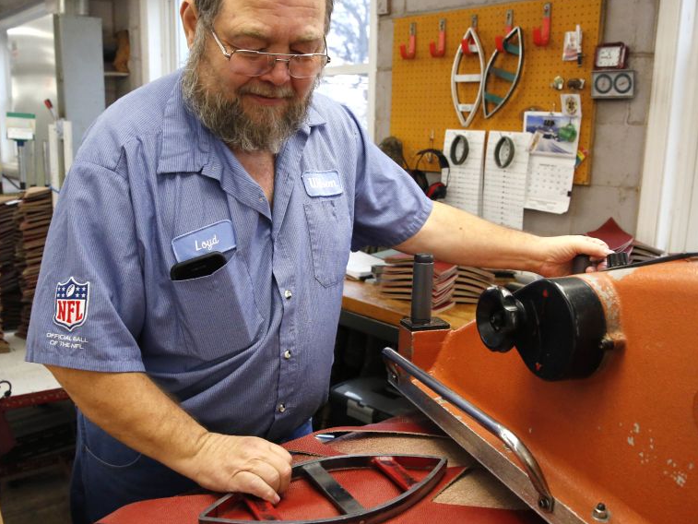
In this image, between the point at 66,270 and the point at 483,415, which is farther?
the point at 66,270

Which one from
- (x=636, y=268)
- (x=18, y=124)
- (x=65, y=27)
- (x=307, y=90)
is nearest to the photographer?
(x=636, y=268)

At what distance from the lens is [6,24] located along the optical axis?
7.79 m

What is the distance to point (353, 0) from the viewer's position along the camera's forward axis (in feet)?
13.0

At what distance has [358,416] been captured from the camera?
94.8 inches

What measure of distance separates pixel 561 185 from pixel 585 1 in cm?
63

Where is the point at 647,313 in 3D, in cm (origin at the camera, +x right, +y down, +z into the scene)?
(34, 6, 84)

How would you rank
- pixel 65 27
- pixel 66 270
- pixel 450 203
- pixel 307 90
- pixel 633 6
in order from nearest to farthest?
1. pixel 66 270
2. pixel 307 90
3. pixel 633 6
4. pixel 450 203
5. pixel 65 27

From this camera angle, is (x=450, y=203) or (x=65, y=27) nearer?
(x=450, y=203)

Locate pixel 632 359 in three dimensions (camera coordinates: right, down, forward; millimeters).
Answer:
(326, 112, 847)

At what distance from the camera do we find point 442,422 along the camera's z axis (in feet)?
3.59

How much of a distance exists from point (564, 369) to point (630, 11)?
198cm

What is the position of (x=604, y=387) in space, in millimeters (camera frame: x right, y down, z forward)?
(306, 151, 880)

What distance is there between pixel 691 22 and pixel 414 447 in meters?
1.94

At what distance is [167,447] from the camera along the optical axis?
112cm

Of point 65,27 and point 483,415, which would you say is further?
point 65,27

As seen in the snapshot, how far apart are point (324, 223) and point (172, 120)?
0.35 m

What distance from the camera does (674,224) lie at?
2.53 m

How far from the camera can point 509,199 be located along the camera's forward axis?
2.90 meters

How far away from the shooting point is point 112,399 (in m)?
1.16

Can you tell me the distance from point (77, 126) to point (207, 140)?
13.7 feet

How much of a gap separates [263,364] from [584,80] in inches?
70.2

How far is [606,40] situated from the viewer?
99.8 inches
